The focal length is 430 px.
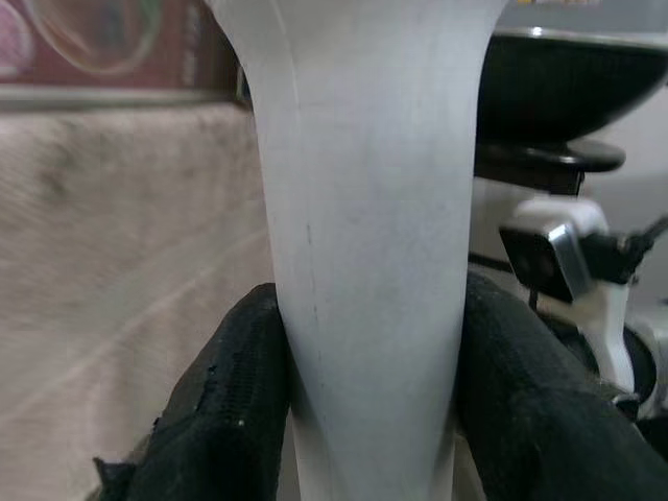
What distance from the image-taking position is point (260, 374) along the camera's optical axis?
0.239 ft

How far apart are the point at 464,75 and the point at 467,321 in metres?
0.045

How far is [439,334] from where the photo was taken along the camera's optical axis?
76mm

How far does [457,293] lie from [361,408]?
0.090ft

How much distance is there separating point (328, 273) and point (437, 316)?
0.068 ft

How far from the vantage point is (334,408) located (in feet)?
0.263

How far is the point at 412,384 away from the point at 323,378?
0.054ft

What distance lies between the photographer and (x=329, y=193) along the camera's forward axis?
0.221ft

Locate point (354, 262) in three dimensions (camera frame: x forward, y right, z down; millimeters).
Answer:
(70, 3, 2)

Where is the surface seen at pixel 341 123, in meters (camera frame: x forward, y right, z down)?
(0.064, 0.001, -0.019)

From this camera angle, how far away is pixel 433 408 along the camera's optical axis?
0.264 ft

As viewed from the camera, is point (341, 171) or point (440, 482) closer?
point (341, 171)

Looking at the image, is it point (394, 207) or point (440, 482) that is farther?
point (440, 482)

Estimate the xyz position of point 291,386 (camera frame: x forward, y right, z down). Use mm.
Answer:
(87, -9, 28)

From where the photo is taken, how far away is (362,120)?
6.3 cm

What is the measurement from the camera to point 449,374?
0.266ft

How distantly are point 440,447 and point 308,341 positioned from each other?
0.036 m

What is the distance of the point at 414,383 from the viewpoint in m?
0.077

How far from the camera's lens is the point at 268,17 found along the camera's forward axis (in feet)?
0.214

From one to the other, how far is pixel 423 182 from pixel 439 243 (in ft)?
0.036
